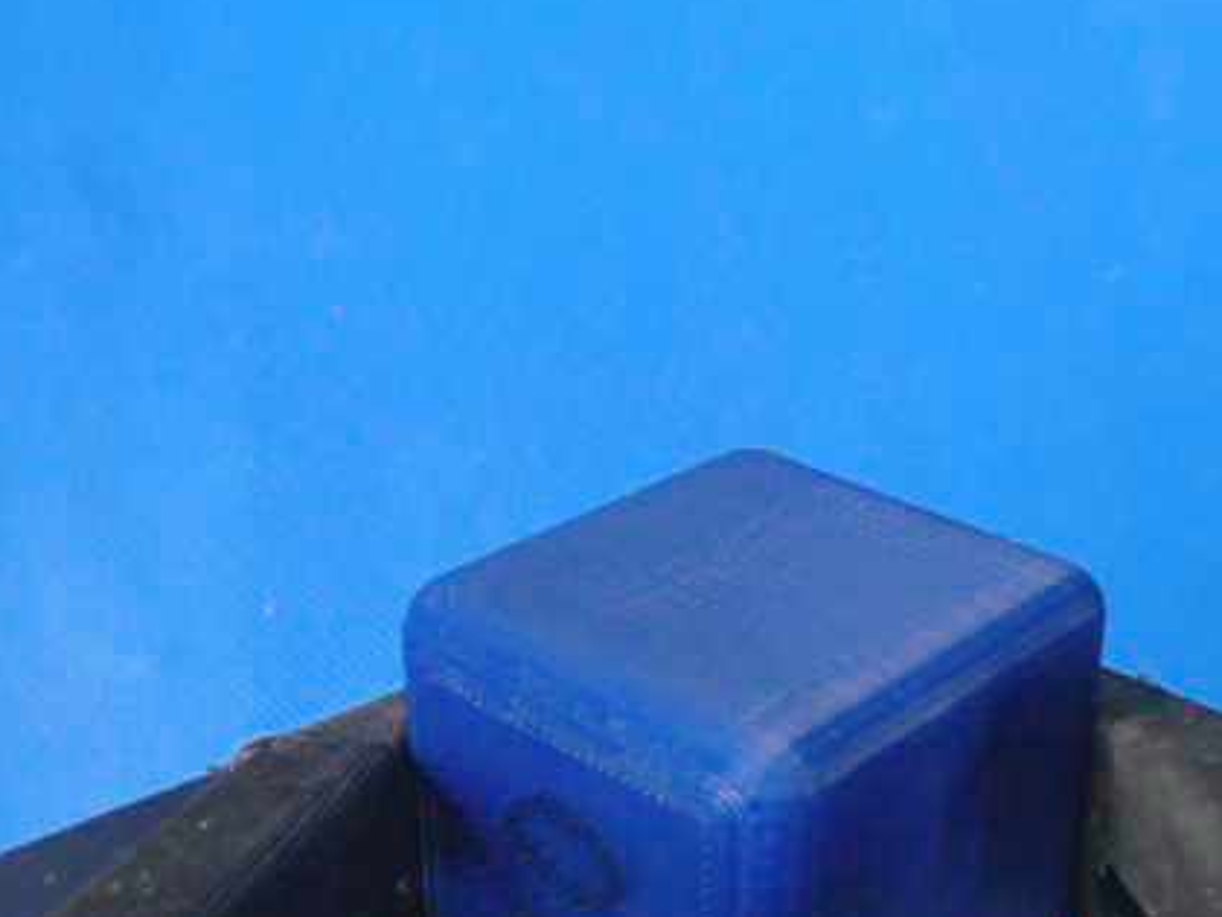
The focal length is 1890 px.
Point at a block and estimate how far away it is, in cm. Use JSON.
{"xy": [749, 726], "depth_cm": 12.3}
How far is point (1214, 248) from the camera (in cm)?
26.1
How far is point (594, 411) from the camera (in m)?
0.26
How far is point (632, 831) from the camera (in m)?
0.13
